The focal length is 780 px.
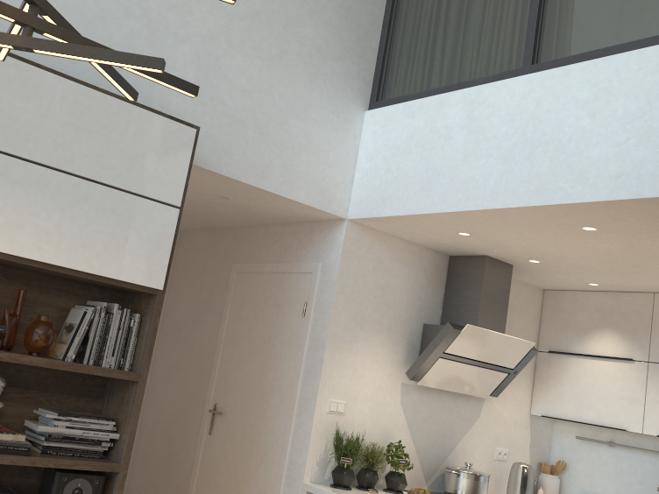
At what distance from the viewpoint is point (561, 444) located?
5.98 metres

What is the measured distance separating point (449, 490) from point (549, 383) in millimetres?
1277

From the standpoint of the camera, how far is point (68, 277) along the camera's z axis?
3400 millimetres

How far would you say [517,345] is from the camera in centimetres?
517

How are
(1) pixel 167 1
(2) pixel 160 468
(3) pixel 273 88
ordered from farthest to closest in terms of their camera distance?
(2) pixel 160 468
(3) pixel 273 88
(1) pixel 167 1

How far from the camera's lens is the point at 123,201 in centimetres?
339

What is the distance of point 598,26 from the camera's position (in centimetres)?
375

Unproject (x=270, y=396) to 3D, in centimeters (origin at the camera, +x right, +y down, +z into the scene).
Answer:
(-37, 93, 486)

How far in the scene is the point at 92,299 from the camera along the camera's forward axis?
3.64 m

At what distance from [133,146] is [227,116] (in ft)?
2.78

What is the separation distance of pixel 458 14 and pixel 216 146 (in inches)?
63.7

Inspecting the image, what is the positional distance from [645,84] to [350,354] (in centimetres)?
225

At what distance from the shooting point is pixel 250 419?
496 centimetres

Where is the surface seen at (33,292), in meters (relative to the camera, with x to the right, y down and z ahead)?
(-1.33, 0.20, 3.45)

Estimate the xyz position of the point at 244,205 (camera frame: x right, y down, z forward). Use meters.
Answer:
(-0.53, -0.26, 4.82)

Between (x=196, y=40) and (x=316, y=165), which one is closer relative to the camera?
(x=196, y=40)

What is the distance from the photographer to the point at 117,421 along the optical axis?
3.50 metres

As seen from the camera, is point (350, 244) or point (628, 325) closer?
point (350, 244)

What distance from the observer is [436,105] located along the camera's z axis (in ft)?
14.4

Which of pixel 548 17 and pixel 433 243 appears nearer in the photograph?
pixel 548 17

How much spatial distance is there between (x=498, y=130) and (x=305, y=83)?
1192mm

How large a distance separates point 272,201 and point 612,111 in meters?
1.97

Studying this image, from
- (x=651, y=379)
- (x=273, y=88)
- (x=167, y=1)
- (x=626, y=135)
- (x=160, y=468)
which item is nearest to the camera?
(x=626, y=135)
